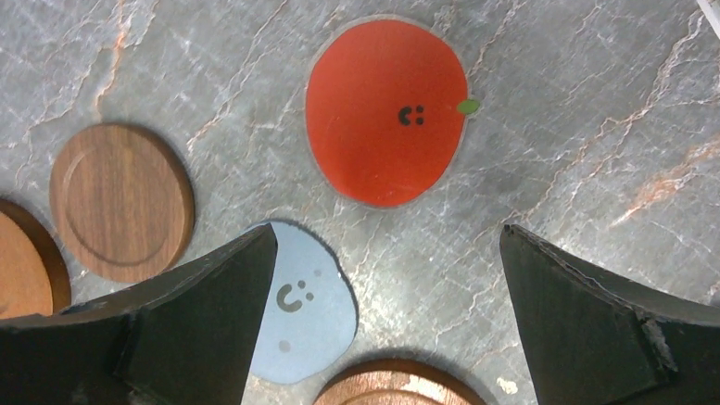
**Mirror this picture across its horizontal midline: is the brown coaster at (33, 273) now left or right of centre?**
left

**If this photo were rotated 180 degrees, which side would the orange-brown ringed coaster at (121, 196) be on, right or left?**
right

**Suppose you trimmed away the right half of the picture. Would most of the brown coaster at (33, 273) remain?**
yes

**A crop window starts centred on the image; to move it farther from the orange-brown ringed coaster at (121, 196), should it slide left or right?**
right

